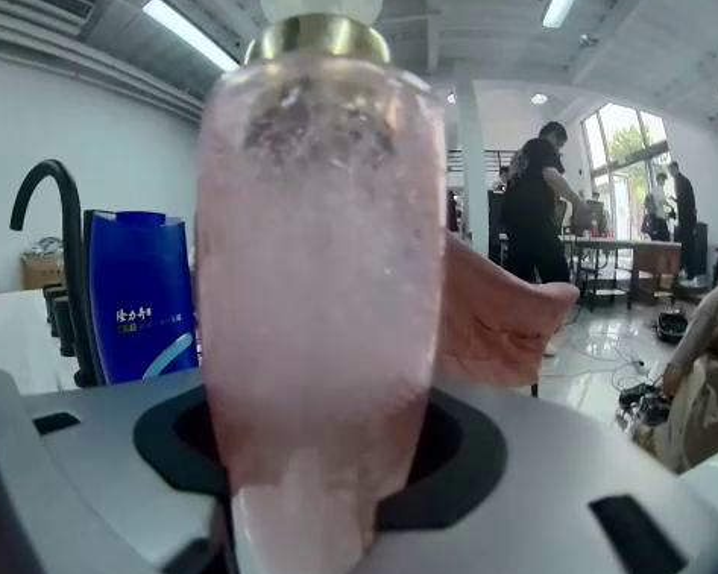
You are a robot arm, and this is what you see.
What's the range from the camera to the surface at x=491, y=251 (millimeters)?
Roughly 2575 millimeters
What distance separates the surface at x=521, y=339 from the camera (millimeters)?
Roughly 687 millimeters
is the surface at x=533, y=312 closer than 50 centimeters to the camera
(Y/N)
N
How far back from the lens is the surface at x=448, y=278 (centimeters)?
Roughly 63.3 centimeters
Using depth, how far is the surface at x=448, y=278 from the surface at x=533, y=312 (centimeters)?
Roughly 30.5 centimeters
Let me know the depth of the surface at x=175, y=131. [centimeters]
Roughly 214.7 centimeters
